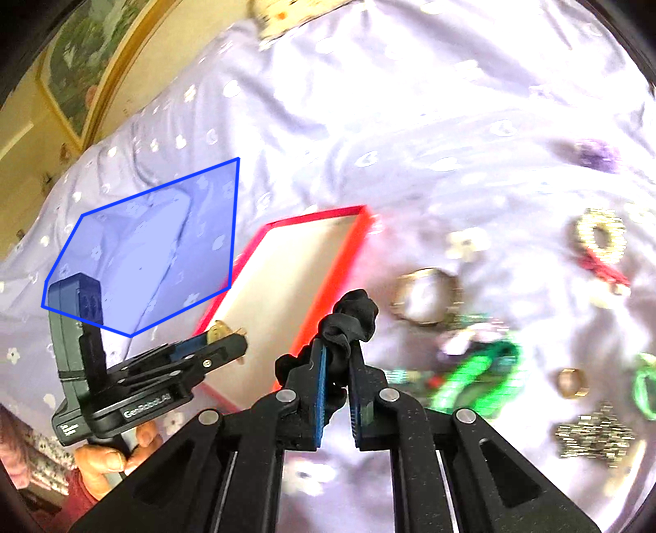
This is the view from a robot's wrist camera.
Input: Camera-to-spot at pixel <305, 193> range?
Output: 0.456 metres
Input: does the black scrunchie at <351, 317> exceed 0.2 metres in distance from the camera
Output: no
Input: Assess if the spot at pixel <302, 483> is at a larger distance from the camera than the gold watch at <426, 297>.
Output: no
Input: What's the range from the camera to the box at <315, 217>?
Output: 0.376 metres
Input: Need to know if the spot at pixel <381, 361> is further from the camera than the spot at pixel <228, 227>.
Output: no
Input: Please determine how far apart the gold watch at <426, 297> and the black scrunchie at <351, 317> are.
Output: 0.126 metres
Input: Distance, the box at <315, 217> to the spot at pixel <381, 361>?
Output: 0.249 metres
